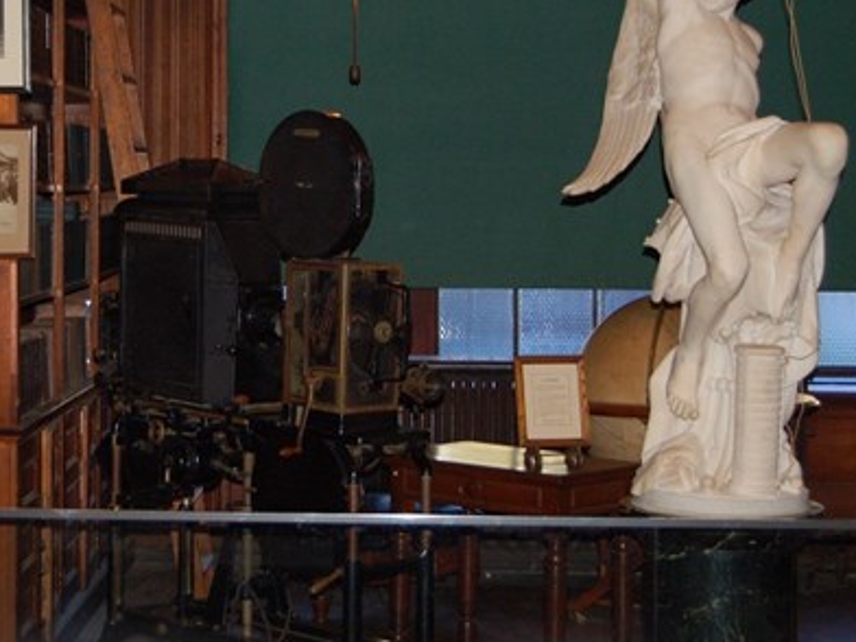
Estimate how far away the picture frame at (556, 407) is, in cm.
601.6
